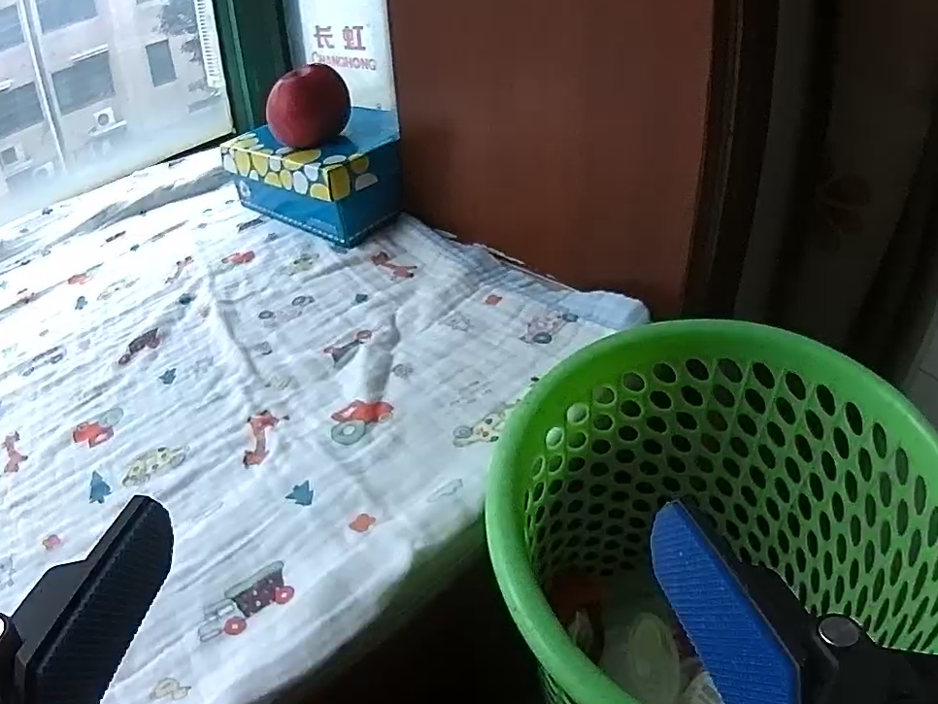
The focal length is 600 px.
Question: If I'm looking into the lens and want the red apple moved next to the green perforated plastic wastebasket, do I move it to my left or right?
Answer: left

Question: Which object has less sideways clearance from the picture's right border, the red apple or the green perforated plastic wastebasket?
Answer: the green perforated plastic wastebasket

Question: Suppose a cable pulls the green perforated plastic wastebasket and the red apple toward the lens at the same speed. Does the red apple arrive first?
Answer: no

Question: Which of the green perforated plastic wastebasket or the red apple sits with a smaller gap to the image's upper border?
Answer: the red apple

